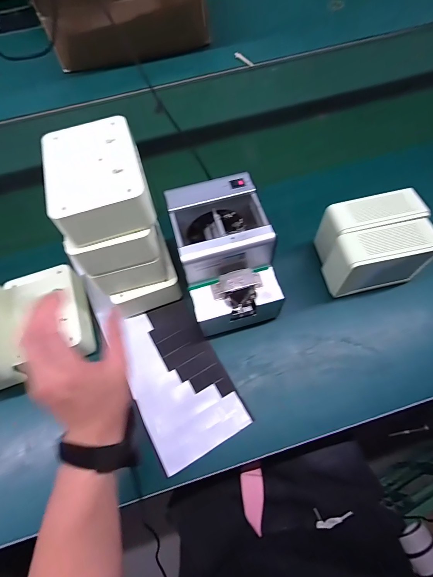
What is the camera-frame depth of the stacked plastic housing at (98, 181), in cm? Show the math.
Edge pixels: (76, 126), (109, 239)
Physical size across the view ≈ 14.2 cm
Size in pixels = √((109 − 76)² + (239 − 126)²) = 118 px
Focal length ≈ 310 px
Depth = focal length × physical size / size in pixels = 310 × 14.2 / 118 = 37.3 cm
